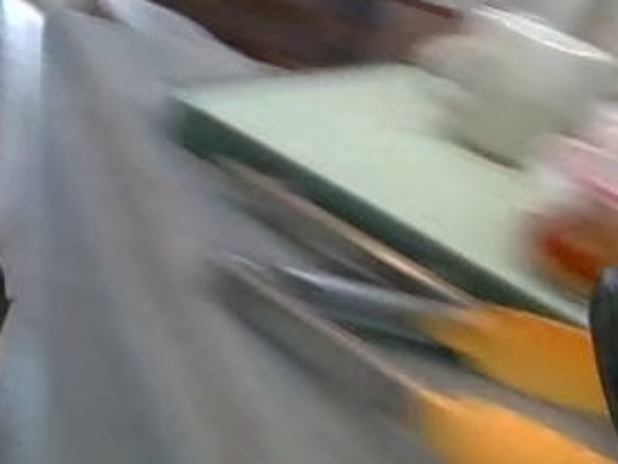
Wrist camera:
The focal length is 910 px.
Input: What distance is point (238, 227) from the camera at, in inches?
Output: 15.9in
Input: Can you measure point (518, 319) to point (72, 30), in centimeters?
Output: 36.4cm
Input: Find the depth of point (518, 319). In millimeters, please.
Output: 355mm
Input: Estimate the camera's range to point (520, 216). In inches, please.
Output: 20.1in
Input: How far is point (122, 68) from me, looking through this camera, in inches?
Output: 21.6in
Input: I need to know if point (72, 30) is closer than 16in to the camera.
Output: no
